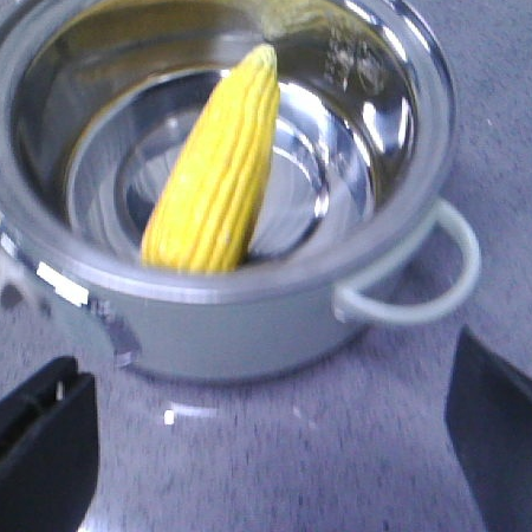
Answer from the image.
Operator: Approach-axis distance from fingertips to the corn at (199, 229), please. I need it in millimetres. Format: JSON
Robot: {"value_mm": 176}
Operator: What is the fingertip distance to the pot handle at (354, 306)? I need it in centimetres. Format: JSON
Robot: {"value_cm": 13.2}
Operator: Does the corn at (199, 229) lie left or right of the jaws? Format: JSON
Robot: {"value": "left"}
